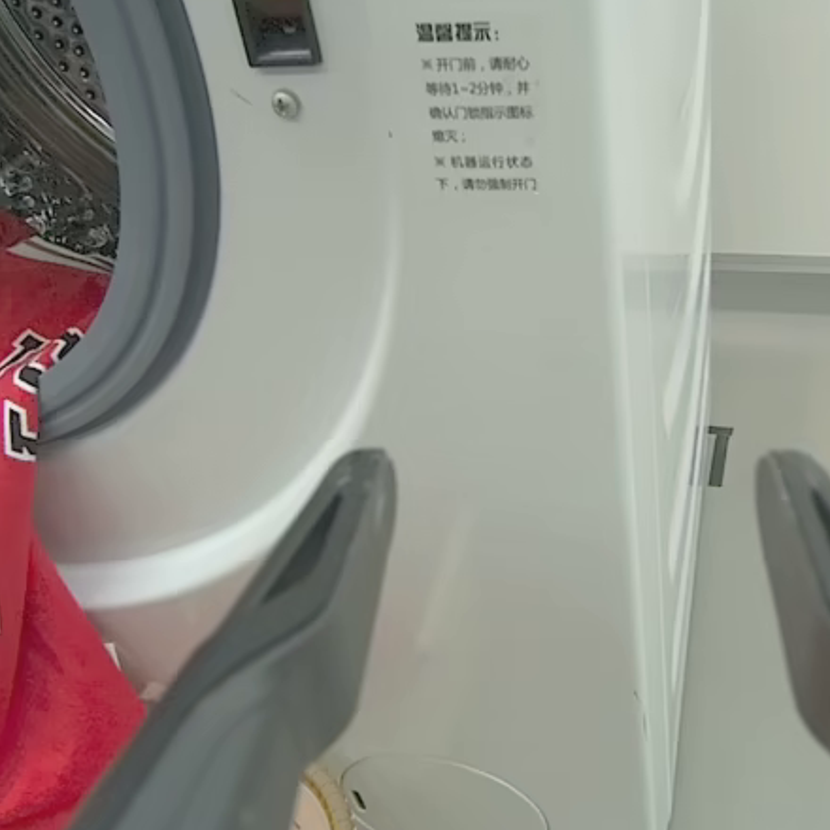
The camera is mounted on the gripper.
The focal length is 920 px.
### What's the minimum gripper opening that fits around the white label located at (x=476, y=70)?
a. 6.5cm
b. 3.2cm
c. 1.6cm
b. 3.2cm

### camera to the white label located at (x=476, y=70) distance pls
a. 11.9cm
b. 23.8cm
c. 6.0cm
b. 23.8cm

